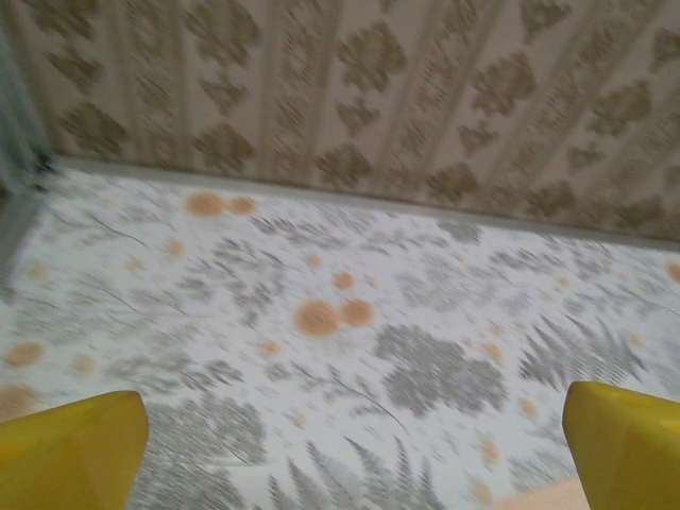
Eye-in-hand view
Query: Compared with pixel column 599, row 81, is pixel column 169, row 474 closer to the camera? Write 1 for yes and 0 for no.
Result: 1
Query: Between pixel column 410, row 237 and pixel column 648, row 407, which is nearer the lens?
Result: pixel column 648, row 407
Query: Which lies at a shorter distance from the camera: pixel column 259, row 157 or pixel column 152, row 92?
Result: pixel column 152, row 92
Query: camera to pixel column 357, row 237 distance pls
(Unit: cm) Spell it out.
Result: forty-seven centimetres
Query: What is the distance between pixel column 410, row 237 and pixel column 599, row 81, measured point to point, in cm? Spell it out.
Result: twenty-five centimetres
